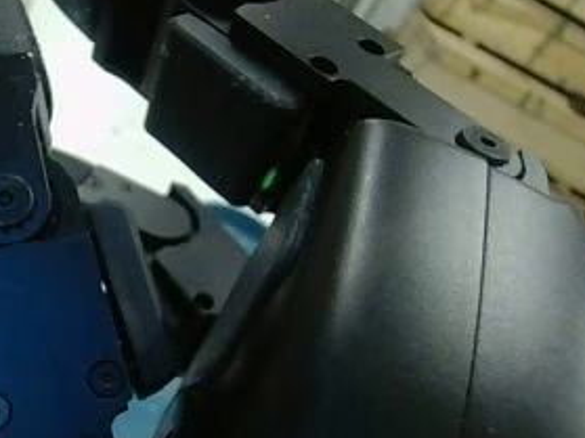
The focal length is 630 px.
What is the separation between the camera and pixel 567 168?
2943 millimetres

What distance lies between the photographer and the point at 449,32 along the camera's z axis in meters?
2.90

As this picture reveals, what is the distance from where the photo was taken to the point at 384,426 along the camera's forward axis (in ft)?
0.18

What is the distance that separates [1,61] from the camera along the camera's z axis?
7.6cm
